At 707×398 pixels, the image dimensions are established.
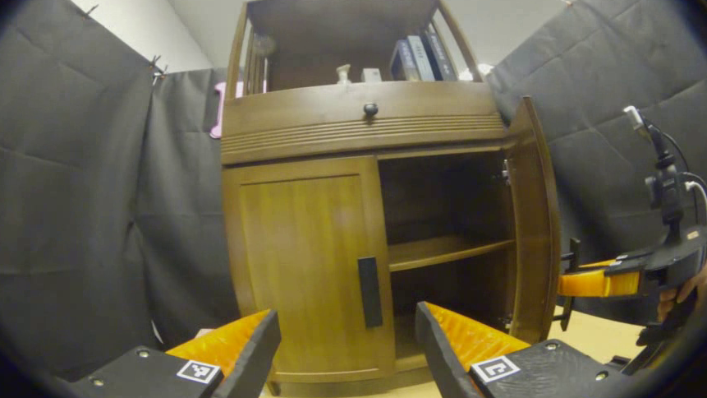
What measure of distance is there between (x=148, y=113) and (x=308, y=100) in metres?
1.02

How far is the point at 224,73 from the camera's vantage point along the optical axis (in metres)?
1.14

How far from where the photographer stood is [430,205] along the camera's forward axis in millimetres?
860

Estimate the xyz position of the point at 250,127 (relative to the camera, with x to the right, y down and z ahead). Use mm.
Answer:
(-197, -153, 460)

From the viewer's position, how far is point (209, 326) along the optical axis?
87.3 centimetres

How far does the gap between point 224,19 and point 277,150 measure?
7.272ft

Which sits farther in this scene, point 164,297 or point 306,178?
point 164,297

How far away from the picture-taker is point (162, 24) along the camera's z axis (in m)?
1.13

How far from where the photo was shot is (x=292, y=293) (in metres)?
0.46

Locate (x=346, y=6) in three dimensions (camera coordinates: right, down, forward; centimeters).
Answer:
(-1.8, -72.5, 65.4)

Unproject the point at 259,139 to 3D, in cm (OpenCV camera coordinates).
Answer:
(-17.7, -12.6, 46.0)

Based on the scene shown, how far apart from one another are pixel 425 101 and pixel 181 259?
3.461 ft

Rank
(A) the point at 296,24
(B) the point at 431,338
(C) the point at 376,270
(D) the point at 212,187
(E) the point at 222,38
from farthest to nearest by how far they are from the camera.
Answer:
(E) the point at 222,38 > (D) the point at 212,187 > (A) the point at 296,24 > (C) the point at 376,270 > (B) the point at 431,338

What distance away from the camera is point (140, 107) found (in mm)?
857

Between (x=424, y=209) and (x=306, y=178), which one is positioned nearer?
(x=306, y=178)

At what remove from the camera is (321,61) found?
0.91m

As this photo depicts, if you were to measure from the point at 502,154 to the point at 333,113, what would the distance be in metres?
0.39

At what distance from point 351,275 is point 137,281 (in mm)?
889

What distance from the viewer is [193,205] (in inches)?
37.11

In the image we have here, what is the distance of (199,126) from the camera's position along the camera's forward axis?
1.03 metres

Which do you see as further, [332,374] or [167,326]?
[167,326]

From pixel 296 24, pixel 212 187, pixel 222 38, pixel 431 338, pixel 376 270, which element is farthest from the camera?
pixel 222 38

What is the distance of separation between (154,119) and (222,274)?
0.87 meters
